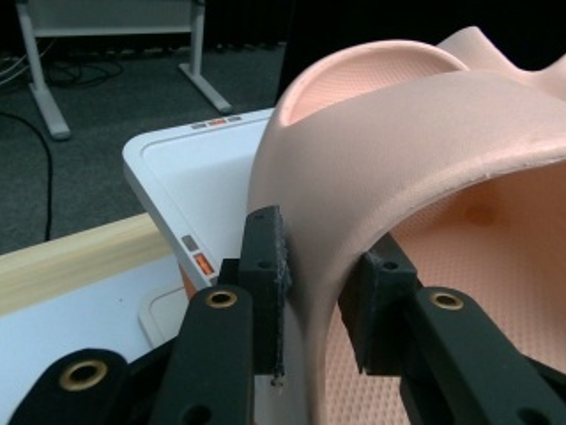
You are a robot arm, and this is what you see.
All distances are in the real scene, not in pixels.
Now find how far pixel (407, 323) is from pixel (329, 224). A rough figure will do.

1 inch

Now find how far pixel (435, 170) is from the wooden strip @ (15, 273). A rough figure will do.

15 inches

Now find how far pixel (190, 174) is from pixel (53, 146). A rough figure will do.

60 inches

